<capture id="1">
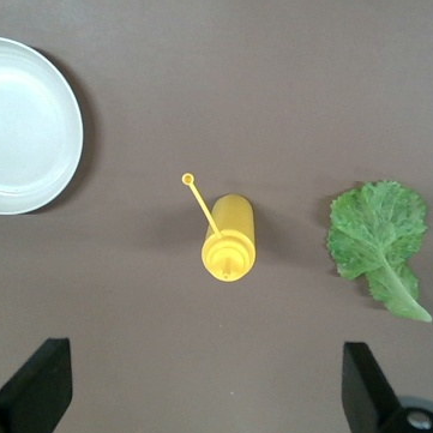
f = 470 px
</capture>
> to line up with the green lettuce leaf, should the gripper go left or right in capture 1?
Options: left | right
right
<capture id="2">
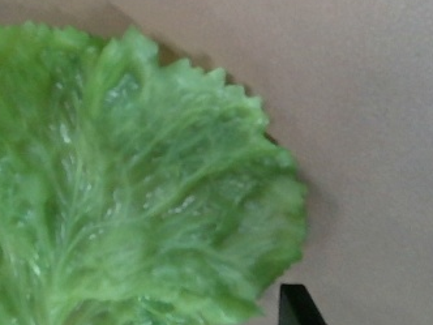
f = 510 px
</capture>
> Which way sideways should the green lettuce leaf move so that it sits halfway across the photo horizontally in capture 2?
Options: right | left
right
